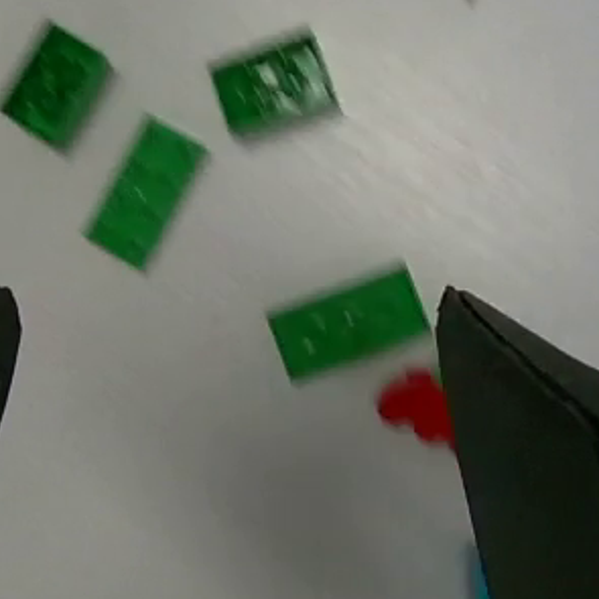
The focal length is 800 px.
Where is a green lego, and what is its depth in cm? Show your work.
Pixel: (370, 315)
Edge pixels: (278, 350), (417, 298)
Apparent size = √((417 - 278)² + (350 - 298)²) = 148 px
True size ≈ 6.6 cm
Depth = focal length × true size / apparent size = 800 × 6.6 / 148 = 35.7 cm
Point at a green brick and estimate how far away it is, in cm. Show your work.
Pixel: (53, 94)
Edge pixels: (30, 133), (86, 43)
Apparent size = √((86 - 30)² + (133 - 43)²) = 106 px
True size ≈ 4.9 cm
Depth = focal length × true size / apparent size = 800 × 4.9 / 106 = 37.0 cm
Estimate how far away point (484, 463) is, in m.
0.121
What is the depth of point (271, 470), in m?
0.357
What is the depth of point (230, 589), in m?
0.357
